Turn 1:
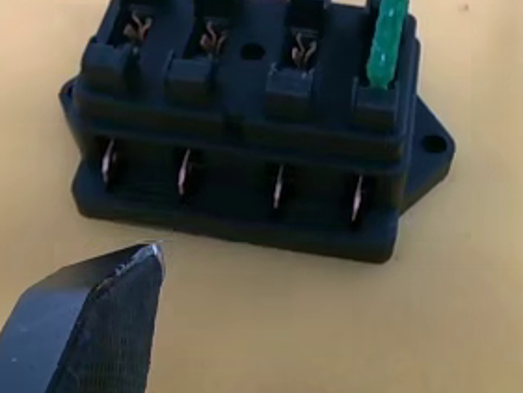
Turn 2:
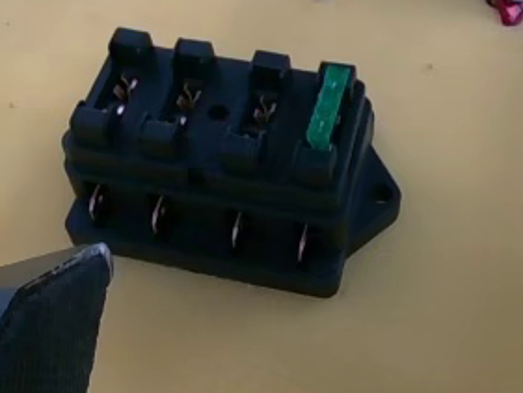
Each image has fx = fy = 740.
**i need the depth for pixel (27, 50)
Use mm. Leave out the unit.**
215

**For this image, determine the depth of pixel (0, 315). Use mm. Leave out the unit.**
71

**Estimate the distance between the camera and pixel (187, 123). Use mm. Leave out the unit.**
157

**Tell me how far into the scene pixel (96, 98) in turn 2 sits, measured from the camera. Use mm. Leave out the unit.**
160

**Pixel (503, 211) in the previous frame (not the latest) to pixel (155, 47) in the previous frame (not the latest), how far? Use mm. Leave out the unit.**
81

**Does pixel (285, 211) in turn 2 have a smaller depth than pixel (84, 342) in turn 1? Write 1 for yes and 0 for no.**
0

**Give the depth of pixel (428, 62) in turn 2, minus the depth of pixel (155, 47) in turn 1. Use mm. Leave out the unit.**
66

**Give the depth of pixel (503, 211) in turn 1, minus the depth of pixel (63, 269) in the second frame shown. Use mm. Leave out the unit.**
69

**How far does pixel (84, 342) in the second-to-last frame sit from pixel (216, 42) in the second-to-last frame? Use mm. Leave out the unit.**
88

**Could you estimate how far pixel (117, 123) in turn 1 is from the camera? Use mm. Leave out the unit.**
140

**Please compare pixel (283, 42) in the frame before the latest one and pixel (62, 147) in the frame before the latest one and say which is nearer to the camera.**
pixel (283, 42) in the frame before the latest one

